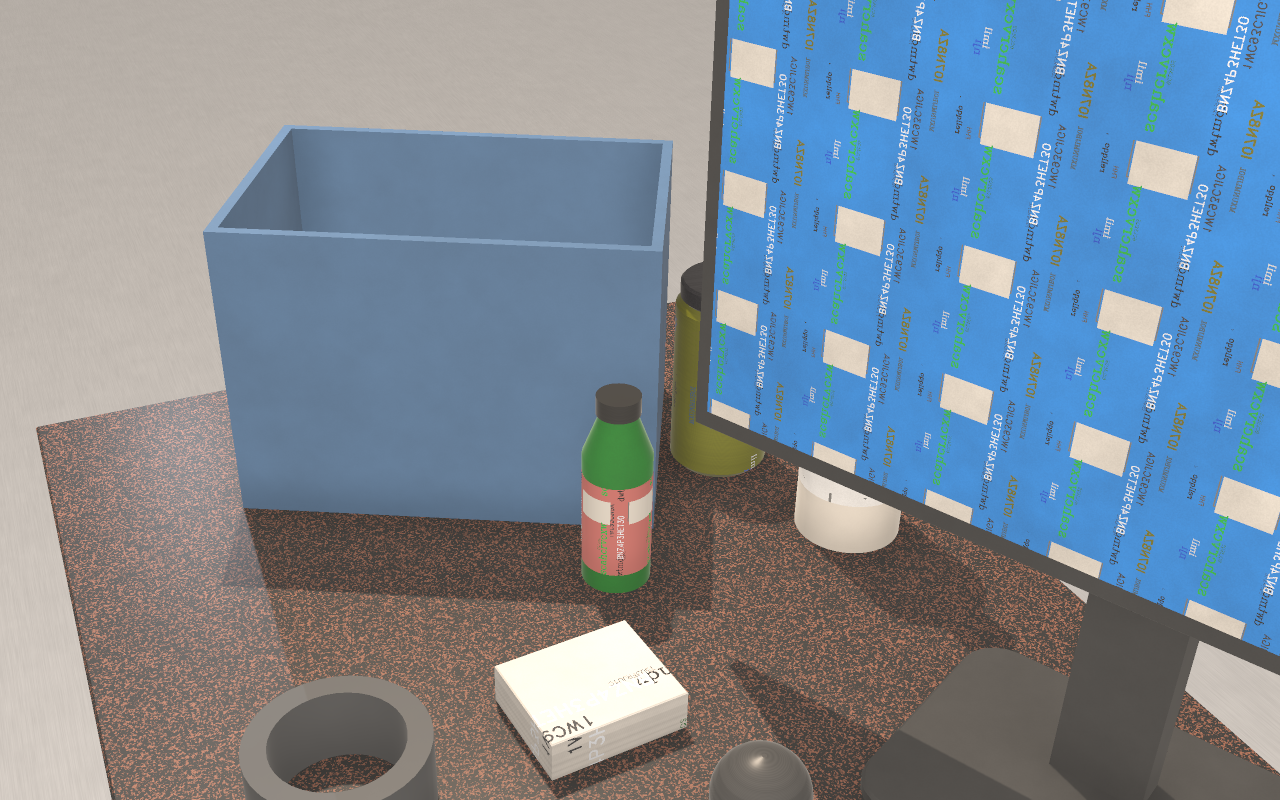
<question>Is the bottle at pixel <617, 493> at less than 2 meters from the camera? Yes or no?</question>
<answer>yes</answer>
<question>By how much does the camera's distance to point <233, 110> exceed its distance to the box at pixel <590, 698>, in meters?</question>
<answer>3.105 meters</answer>
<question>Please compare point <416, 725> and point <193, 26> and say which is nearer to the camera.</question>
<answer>point <416, 725></answer>
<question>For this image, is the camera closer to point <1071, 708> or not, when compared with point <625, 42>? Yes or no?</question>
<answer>yes</answer>
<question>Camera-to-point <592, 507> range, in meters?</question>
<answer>0.941 meters</answer>
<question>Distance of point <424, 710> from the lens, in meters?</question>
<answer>0.801 meters</answer>
